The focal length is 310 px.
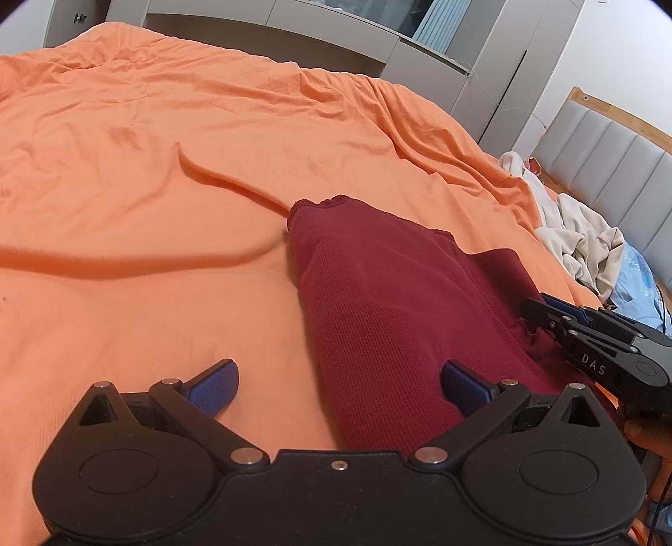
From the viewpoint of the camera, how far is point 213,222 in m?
0.258

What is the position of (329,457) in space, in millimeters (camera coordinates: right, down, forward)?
(-2, 36, 60)

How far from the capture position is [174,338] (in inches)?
6.25

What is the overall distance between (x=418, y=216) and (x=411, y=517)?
0.427 m

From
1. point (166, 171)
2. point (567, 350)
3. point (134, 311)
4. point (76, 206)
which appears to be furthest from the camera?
point (166, 171)

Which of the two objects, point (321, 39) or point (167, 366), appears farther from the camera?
point (321, 39)

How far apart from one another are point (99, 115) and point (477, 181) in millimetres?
820

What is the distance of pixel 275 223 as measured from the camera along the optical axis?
0.286 meters

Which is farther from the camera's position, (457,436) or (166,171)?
(166,171)

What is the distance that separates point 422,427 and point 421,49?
183.6 centimetres

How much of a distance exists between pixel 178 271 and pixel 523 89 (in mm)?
2155

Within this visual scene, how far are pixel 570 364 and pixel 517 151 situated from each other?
2.044 metres

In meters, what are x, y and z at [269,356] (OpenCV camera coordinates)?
(-0.041, 0.039, 0.176)

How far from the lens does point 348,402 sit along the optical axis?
135 millimetres

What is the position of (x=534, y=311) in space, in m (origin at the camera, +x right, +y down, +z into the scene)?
(0.165, 0.019, 0.230)

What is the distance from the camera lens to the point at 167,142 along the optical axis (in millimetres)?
313

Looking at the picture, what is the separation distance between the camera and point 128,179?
0.262m

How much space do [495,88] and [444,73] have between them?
35.8cm

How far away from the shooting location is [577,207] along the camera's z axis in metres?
0.692

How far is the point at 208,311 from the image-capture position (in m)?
0.188

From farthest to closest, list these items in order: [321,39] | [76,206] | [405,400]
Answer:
[321,39], [76,206], [405,400]

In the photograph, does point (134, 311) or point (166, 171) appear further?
point (166, 171)

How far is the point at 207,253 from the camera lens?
222mm
